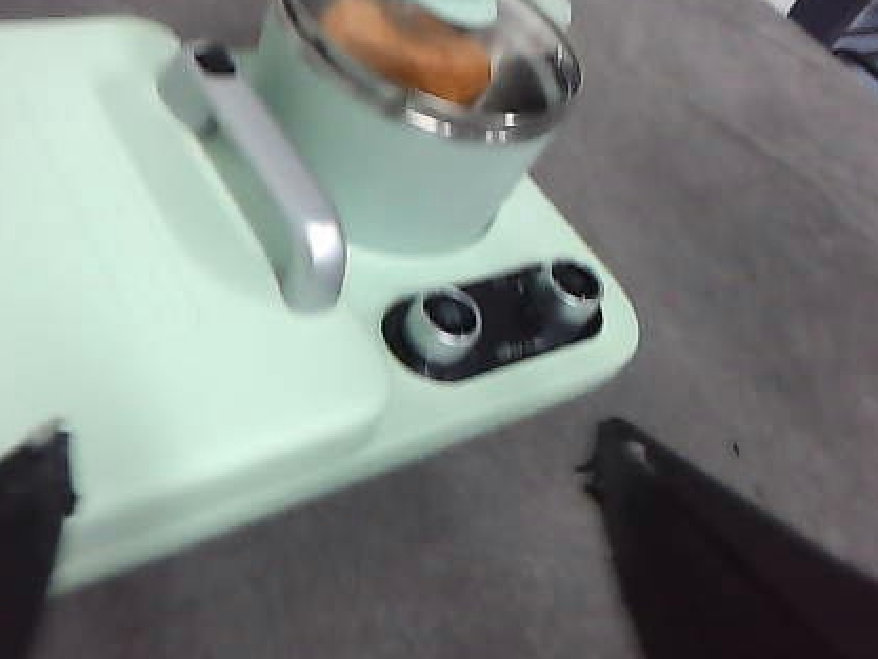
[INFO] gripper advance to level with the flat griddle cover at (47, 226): 24.5 centimetres
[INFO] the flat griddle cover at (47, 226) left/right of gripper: left
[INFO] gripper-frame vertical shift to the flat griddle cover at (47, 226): down: 6.1 centimetres
